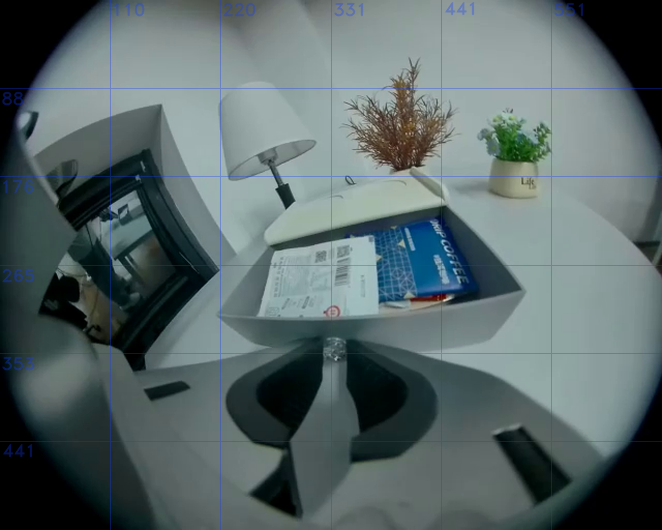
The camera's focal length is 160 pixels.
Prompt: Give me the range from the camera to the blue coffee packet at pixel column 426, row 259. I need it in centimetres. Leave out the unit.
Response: 13.1

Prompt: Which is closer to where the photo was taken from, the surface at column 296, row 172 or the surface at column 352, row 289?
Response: surface at column 352, row 289

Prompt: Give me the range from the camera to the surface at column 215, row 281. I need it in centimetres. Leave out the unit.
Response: 37.8

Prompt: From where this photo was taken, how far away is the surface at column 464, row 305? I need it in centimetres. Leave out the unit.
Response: 8.1

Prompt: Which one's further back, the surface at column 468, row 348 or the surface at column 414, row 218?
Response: surface at column 414, row 218

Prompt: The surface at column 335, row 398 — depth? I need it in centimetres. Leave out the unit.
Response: 9.4

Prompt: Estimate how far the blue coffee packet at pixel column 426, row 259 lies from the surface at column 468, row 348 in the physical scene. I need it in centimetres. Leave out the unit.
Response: 8.3

